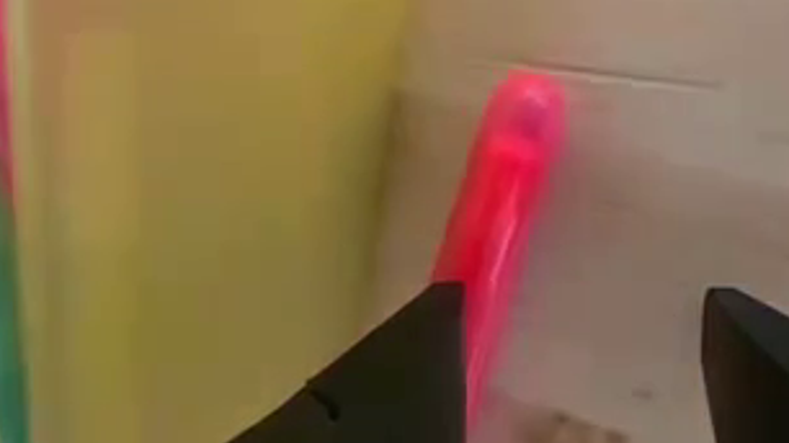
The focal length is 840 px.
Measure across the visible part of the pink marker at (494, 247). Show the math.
Physical size ≈ 1.1 cm
Opposite edges: (448, 233), (522, 256)
Apparent size = √((522 − 448)² + (256 − 233)²) = 77 px
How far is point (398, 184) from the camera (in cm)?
12.0
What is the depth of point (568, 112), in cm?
10.8
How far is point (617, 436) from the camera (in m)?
0.125
